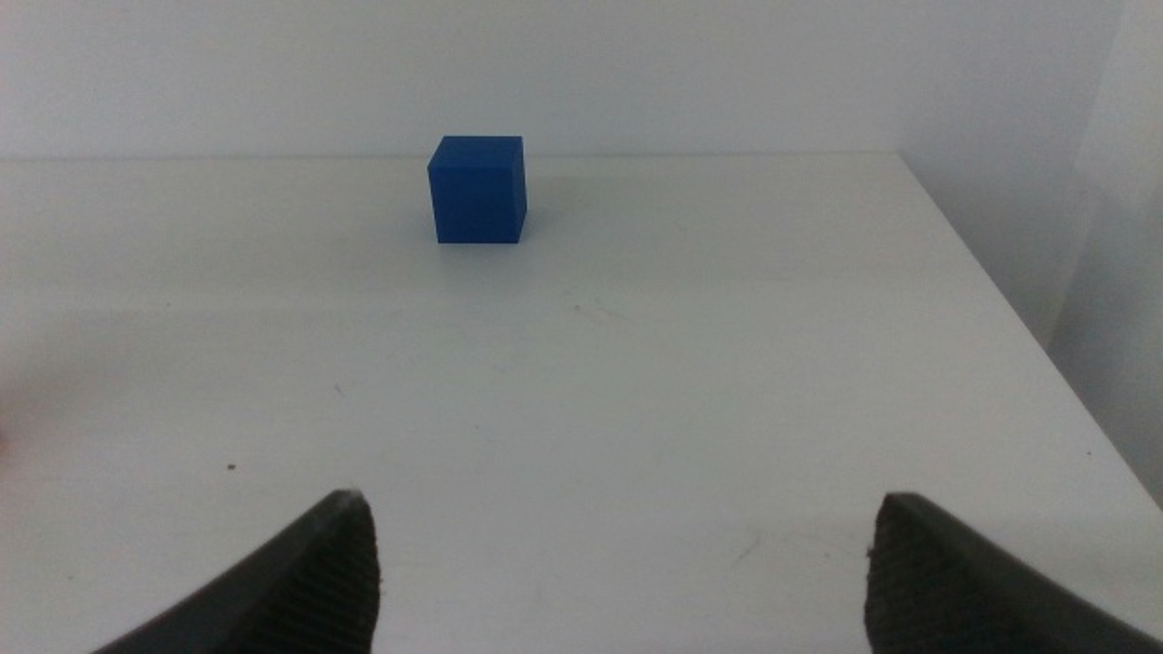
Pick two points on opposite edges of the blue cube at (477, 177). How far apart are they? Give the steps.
Actual span: about 6.7 cm
Endpoints: (477, 137), (477, 242)
Apparent span = 242 - 137 = 105 px
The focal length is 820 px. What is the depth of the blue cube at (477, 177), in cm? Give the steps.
Distance = focal length * actual span / apparent span = 820 * 6.7 / 105 = 52.3 cm
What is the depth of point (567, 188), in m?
0.591
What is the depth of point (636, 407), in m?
0.383
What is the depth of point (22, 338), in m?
0.434
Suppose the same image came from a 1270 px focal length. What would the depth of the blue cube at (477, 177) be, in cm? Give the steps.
Distance = focal length * actual span / apparent span = 1270 * 6.7 / 105 = 81.0 cm
